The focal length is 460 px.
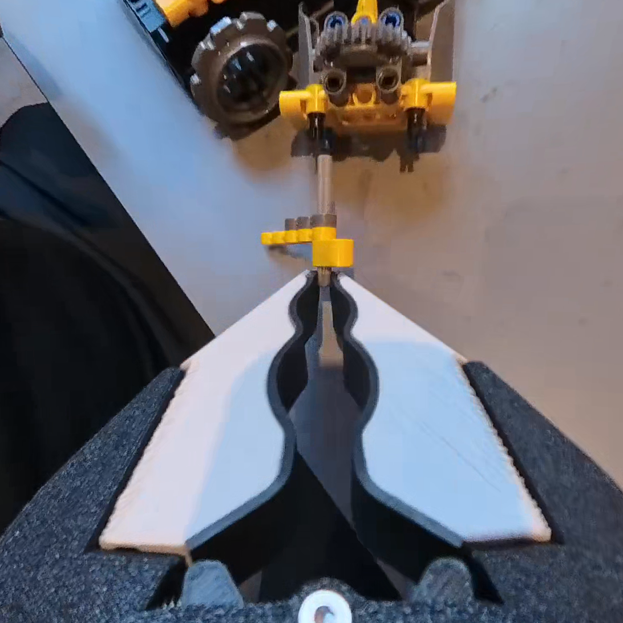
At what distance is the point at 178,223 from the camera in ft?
0.608

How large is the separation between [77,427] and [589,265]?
198mm

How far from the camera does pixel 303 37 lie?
159mm

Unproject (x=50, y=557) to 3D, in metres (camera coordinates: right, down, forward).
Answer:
(-0.035, 0.033, 0.062)

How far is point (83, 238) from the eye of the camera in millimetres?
297

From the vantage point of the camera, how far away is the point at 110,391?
0.670 ft

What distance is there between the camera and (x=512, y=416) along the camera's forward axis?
8.2 cm

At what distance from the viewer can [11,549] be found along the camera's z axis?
63 mm

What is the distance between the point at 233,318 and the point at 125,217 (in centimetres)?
17.3

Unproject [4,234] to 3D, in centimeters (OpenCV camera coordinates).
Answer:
(-14.8, -3.7, 23.0)

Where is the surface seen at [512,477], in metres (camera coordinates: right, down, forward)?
(0.032, 0.026, 0.071)

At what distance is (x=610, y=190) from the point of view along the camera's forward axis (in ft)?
0.500

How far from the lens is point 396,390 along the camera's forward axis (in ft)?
0.293

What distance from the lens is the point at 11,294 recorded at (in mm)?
202
